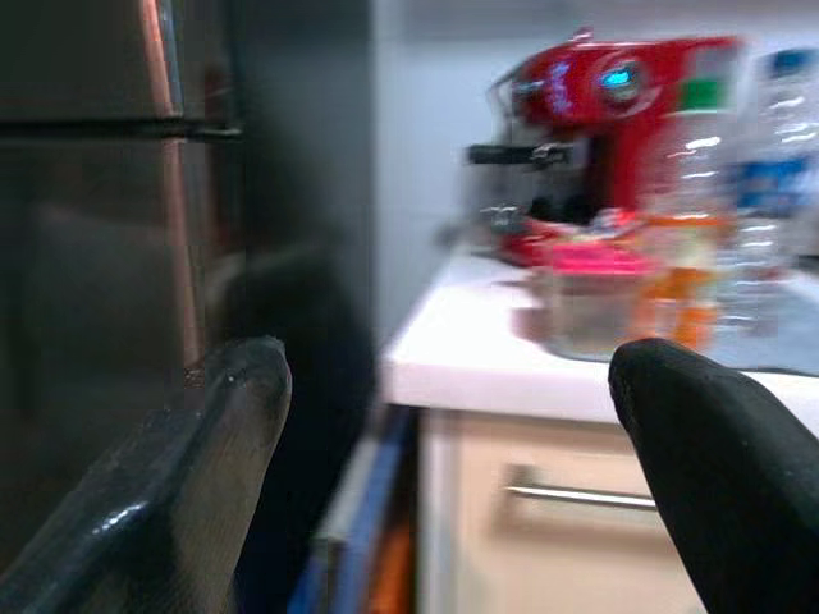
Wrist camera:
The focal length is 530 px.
max dimension of the pink-lidded container	8.6 centimetres.
closer to camera (the pink-lidded container vs the red espresso machine)	The pink-lidded container.
the pink-lidded container - width	6.0 centimetres.
